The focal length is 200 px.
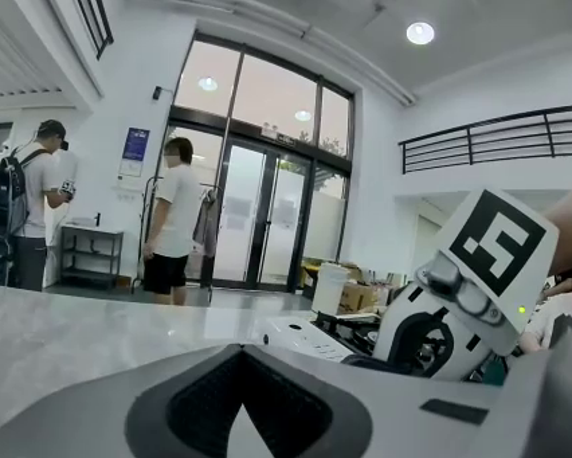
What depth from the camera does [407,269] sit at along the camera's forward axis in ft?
15.624

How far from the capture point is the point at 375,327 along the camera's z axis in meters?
0.399

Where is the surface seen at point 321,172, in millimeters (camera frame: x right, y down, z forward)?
(683, -1059, 3855)

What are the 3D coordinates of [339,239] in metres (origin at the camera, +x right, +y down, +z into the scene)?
(1.062, 0.206, 4.109)

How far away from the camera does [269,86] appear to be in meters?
3.322

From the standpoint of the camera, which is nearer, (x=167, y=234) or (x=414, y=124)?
(x=167, y=234)

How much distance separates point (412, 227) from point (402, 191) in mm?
1058

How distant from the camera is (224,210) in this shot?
302.3 centimetres

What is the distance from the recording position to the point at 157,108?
223.0cm

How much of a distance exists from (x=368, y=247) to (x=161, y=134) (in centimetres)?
405.0

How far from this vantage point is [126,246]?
6.826 feet

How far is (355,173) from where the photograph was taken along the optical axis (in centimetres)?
400.0

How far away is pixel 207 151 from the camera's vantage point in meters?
2.866

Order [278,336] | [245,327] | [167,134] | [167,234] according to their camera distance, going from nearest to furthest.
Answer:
[278,336], [245,327], [167,234], [167,134]

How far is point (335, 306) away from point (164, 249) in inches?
46.89

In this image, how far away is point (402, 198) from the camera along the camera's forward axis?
14.649 feet

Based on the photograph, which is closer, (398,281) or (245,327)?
(245,327)

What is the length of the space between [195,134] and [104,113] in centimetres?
136.0

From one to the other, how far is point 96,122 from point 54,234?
1.588 meters

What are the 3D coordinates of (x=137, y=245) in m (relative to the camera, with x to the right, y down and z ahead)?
(-1.884, 0.182, 2.151)

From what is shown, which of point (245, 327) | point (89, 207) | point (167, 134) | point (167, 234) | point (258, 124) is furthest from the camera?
point (258, 124)

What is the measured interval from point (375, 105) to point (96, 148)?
5.173 m

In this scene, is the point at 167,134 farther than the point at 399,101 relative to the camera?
No
